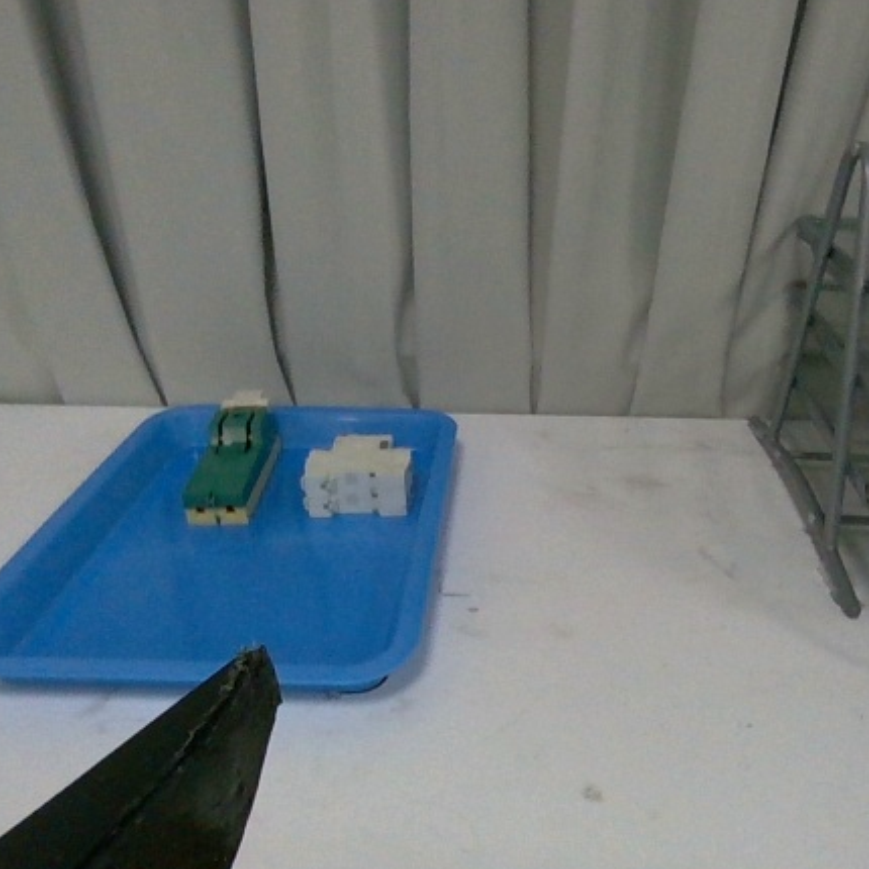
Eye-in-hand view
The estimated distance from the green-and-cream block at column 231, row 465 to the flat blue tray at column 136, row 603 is 13.4 centimetres.
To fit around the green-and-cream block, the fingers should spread 5.3 centimetres.
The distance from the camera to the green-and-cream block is 60.9 centimetres.
